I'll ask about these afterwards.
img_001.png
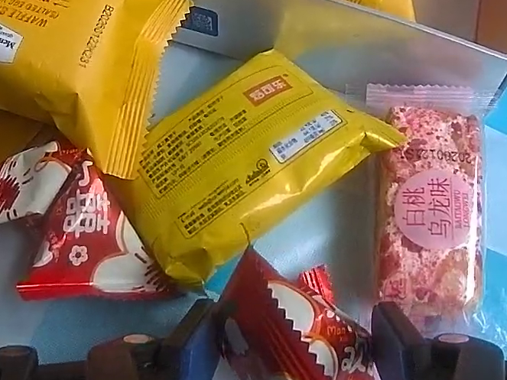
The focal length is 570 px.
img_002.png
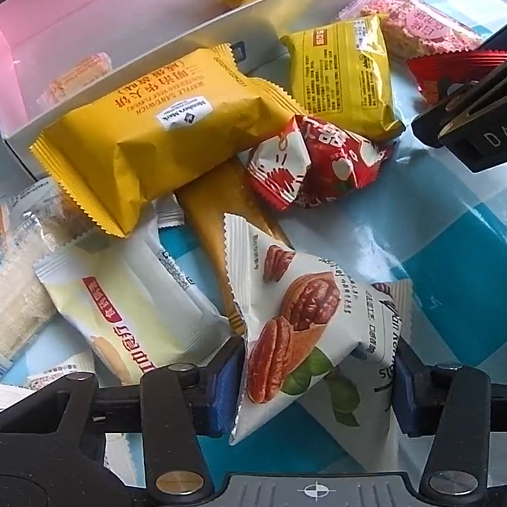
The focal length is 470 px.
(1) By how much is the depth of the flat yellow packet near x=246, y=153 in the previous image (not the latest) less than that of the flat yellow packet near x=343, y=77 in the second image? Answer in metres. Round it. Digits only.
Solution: 0.05
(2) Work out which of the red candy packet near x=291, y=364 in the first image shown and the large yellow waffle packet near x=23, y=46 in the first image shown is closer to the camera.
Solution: red candy packet
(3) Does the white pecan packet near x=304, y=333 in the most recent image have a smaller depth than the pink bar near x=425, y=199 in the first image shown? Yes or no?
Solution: Yes
